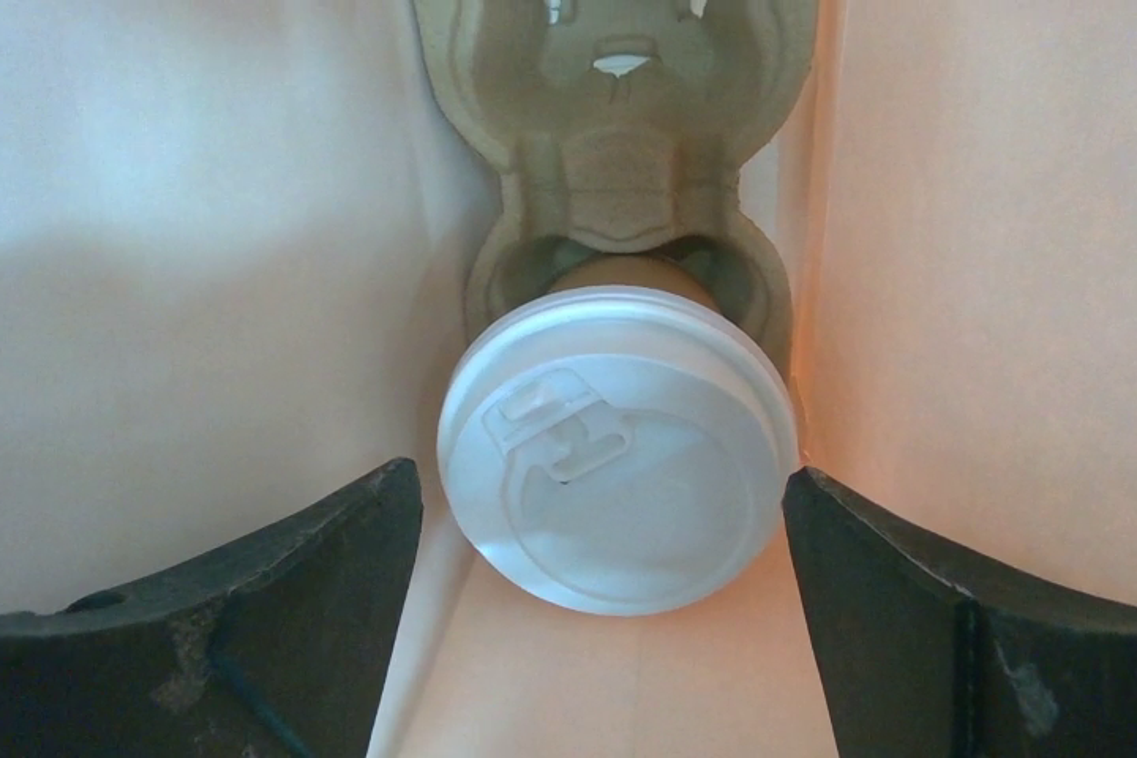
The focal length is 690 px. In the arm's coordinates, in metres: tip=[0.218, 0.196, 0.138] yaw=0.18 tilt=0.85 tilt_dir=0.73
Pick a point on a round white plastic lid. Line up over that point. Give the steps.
Round white plastic lid: pixel (616, 458)
Spot straight below the gripper: (574, 455)
Offset right in the picture ≈ 0.008 m
Offset up in the picture ≈ -0.002 m
Picture right, in the arm's axes = (cos(yaw), sin(yaw)) = (cos(0.18), sin(0.18)) = (0.984, 0.179)
Picture up, in the arm's axes = (-sin(yaw), cos(yaw)) = (-0.179, 0.984)
Move = offset right * picture right + offset up * picture up = 0.008 * (0.984, 0.179) + (-0.002) * (-0.179, 0.984) = (0.008, -0.001) m
Target = tip + move = (0.218, 0.196) + (0.008, -0.001) = (0.226, 0.195) m
Distance to move = sqrt(0.008^2 + (-0.001)^2) = 0.008 m
Lined up already (within 0.02 m)? 0.008 < 0.02, so yes
